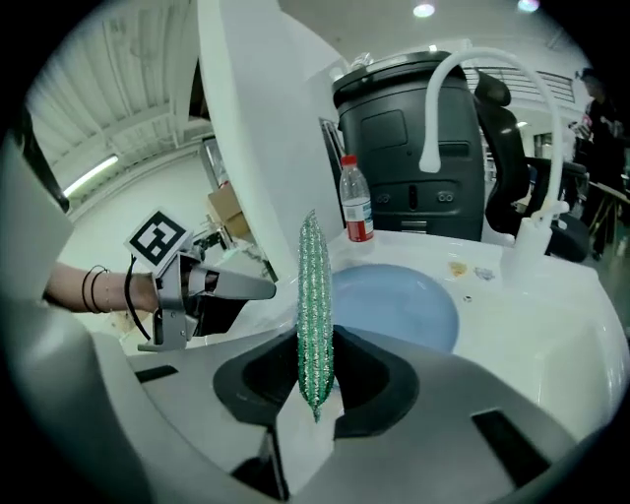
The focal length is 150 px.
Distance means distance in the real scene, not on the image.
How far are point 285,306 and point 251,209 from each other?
33.5cm

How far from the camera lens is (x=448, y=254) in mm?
255

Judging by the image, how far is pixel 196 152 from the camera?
196.0 centimetres

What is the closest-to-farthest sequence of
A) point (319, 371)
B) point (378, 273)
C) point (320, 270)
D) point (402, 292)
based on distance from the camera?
point (319, 371)
point (320, 270)
point (402, 292)
point (378, 273)

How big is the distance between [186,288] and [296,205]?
1.044ft

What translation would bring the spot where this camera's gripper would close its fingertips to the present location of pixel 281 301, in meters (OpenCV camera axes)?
(-0.066, 0.048, 0.186)

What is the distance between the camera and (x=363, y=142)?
47.4cm

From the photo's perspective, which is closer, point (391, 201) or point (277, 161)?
point (277, 161)

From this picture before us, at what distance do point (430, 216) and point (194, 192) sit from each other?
325.6 centimetres

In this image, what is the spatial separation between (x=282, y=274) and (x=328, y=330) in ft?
1.576

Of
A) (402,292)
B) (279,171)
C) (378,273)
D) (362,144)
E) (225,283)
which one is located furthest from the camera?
(362,144)

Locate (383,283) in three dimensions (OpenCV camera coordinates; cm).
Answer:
(13.2, 6.0, 27.6)

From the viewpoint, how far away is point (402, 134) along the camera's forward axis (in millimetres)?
381

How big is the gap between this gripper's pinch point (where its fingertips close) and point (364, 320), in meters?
0.168

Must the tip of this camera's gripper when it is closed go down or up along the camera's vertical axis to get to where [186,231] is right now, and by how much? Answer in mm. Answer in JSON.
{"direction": "up", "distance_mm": 76}

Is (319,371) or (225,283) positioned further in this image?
(225,283)

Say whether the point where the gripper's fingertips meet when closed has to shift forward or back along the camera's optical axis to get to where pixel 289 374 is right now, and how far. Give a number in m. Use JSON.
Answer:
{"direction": "back", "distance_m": 0.025}

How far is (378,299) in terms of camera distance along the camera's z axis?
259mm

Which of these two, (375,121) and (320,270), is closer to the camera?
(320,270)

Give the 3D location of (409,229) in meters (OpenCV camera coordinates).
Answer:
(0.373, -0.091, 0.534)

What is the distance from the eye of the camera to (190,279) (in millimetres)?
137

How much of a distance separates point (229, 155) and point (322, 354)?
53.3 centimetres

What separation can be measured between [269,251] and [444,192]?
656mm

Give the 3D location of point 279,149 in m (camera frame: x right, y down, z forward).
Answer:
(-0.092, -0.254, 0.315)

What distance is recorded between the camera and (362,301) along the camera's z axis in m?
0.267

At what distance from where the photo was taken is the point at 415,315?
203 millimetres

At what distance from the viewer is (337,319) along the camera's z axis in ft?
0.819
